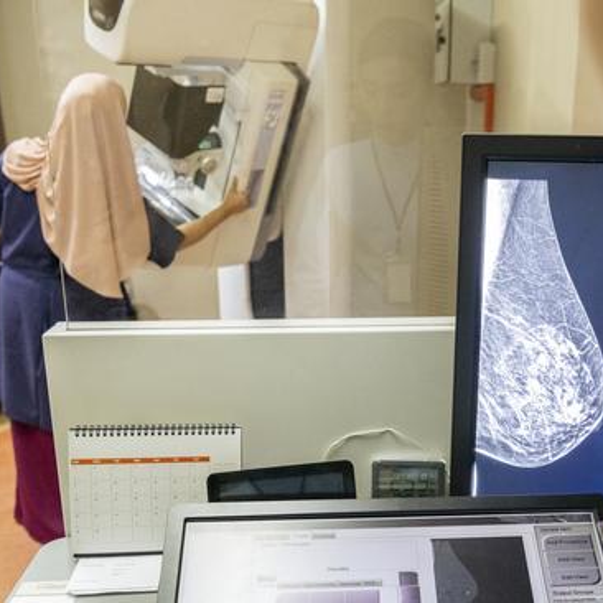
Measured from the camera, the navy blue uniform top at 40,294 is 2.97m away.
